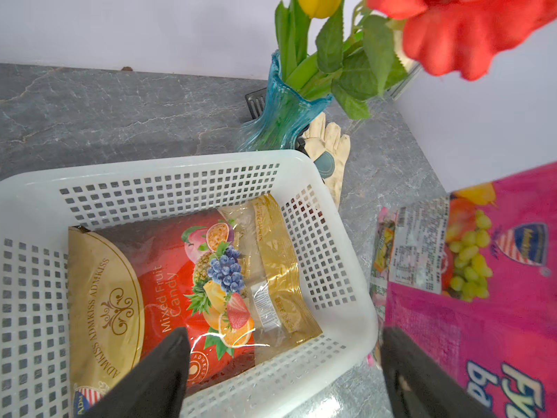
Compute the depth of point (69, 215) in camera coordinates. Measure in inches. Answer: 10.2 in.
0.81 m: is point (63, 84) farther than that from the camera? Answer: No.
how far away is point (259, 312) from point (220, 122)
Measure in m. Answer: 0.328 m.
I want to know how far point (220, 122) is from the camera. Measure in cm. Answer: 45.1 cm.
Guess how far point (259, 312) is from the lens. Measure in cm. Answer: 31.4 cm.
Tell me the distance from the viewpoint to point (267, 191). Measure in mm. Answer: 380 mm.
